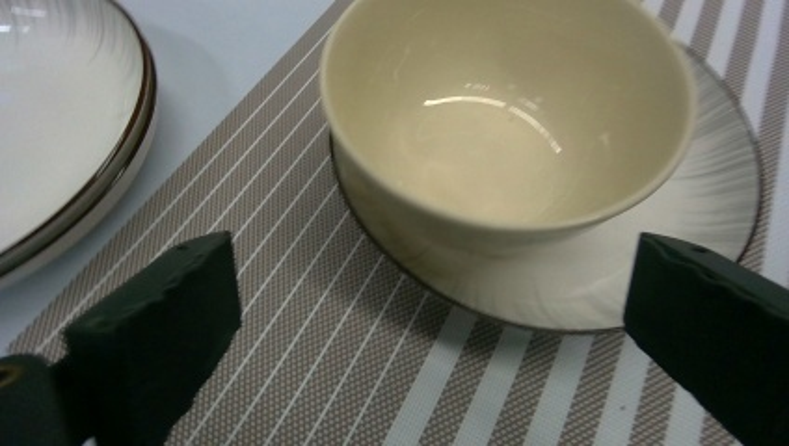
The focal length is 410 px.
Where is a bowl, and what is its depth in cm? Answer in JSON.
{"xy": [510, 104], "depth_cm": 19.7}
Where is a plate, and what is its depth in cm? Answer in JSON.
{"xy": [555, 287], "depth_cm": 16.5}
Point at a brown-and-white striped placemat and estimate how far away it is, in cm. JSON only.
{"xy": [363, 365], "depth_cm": 16.1}
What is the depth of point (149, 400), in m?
0.061
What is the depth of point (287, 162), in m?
0.204
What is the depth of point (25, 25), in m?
0.216
